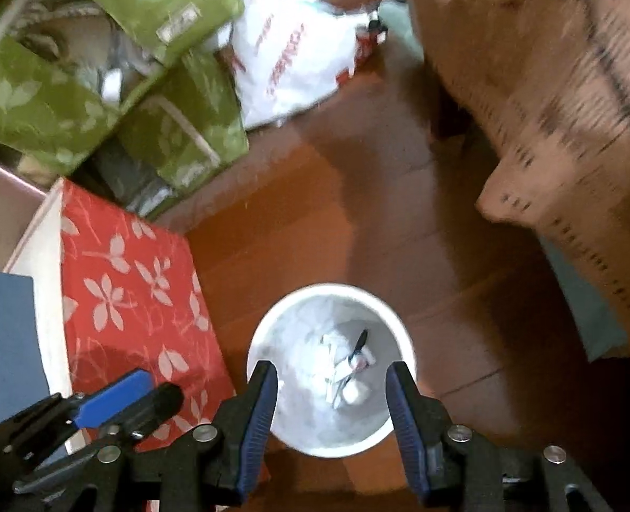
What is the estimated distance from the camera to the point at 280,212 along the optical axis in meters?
0.618

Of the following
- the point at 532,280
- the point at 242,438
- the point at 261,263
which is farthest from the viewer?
the point at 261,263

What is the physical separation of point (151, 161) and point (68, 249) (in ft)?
1.023

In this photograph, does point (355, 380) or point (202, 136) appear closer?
point (355, 380)

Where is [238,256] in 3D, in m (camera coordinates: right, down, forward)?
(-0.147, 0.000, 0.622)

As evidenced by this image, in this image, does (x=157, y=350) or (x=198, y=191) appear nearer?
(x=157, y=350)

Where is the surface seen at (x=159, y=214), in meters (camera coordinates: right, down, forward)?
(-0.383, -0.110, 0.742)

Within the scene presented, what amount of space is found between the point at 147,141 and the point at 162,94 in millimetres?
107

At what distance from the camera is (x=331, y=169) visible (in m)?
0.608

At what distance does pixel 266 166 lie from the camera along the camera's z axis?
0.665m

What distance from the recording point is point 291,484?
462mm

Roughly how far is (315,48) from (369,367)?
1.973 feet

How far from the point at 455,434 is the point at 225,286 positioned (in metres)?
0.585

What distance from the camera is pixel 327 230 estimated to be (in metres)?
0.572

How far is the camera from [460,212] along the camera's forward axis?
500mm

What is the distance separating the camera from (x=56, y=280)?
0.315 meters

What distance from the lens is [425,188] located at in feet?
1.748

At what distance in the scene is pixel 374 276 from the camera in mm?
519

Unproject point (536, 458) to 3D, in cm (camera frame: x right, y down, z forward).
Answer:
(5.8, 5.1, 5.8)

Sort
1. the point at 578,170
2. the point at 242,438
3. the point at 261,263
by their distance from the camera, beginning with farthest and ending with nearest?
the point at 261,263
the point at 578,170
the point at 242,438

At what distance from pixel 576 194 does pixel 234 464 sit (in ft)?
0.637

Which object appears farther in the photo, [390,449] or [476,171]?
[476,171]

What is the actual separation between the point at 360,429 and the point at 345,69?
68.5 cm
